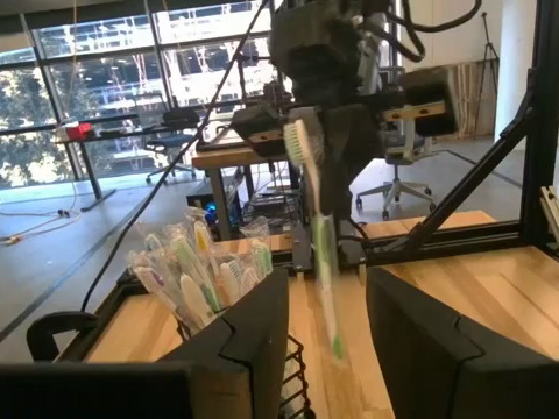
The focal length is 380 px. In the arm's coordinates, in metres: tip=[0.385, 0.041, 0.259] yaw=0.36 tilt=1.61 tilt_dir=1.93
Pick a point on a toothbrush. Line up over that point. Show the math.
Toothbrush: pixel (197, 304)
Spot straight below the gripper: below the picture
Error right in the picture ≈ -0.114 m
Error up in the picture ≈ 0.191 m
Picture right, in the arm's axes = (cos(yaw), sin(yaw)) = (cos(0.36), sin(0.36)) = (0.936, 0.352)
Picture up, in the arm's axes = (-sin(yaw), cos(yaw)) = (-0.352, 0.936)
Move = error right × picture right + error up × picture up = -0.114 × (0.936, 0.352) + 0.191 × (-0.352, 0.936) = (-0.174, 0.139) m
New position = tip + move = (0.385, 0.041) + (-0.174, 0.139) = (0.211, 0.180) m
Length of the move = √((-0.174)² + 0.139²) = 0.223 m
Lined up already (within 0.02 m)? 0.223 ≥ 0.02, so no
